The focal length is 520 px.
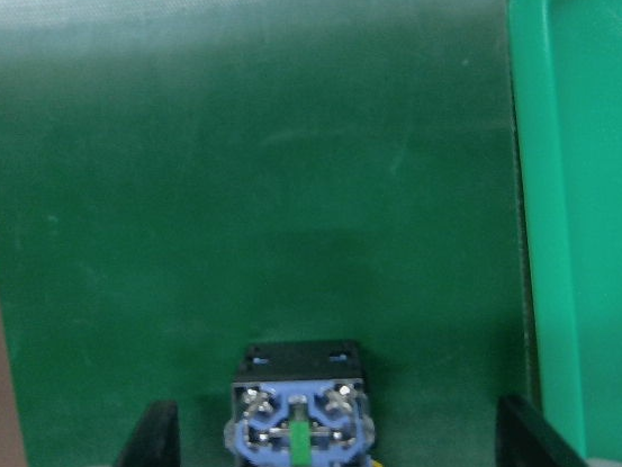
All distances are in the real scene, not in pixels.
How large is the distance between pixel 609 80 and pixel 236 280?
6.56 inches

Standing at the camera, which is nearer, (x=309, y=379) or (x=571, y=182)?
(x=309, y=379)

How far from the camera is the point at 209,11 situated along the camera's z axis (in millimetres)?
134

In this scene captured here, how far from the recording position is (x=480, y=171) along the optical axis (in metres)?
0.140

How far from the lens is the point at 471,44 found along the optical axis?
0.135m

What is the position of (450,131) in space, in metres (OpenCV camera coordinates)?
(0.037, -0.027, 0.138)

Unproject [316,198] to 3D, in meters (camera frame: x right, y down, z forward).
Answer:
(0.002, -0.010, 0.142)

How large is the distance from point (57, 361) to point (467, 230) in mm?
122

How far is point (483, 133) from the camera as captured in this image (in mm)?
138

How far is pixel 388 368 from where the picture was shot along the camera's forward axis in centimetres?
15.0

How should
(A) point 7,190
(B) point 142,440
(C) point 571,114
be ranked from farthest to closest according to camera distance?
(C) point 571,114 → (A) point 7,190 → (B) point 142,440

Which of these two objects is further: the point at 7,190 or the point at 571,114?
the point at 571,114

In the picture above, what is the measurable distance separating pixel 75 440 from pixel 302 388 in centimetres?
7.5

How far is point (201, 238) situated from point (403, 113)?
0.064m

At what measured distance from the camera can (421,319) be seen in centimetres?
14.7

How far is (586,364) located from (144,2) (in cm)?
21.3

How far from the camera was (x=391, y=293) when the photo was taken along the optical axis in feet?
0.478

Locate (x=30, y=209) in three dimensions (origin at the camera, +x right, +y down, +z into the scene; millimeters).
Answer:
(-78, -7, 143)

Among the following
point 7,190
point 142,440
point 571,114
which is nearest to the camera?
point 142,440

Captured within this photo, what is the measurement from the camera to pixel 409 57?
135 mm

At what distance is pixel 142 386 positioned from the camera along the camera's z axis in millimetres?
151

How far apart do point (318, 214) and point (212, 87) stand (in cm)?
4.5
